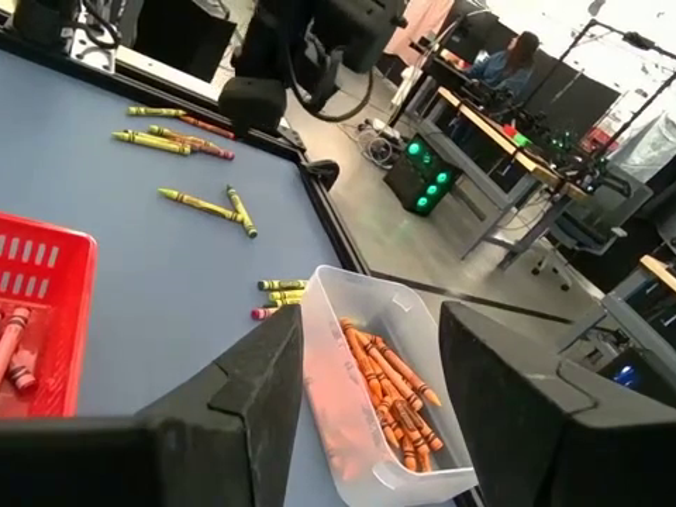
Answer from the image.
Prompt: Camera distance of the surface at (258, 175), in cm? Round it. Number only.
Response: 62

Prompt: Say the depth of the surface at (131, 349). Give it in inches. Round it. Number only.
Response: 12

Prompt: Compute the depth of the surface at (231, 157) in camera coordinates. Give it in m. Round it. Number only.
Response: 0.61

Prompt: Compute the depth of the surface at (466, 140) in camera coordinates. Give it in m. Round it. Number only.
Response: 3.78

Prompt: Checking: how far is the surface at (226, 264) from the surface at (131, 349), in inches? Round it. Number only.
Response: 6

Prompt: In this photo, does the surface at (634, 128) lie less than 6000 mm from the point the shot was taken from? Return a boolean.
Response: true

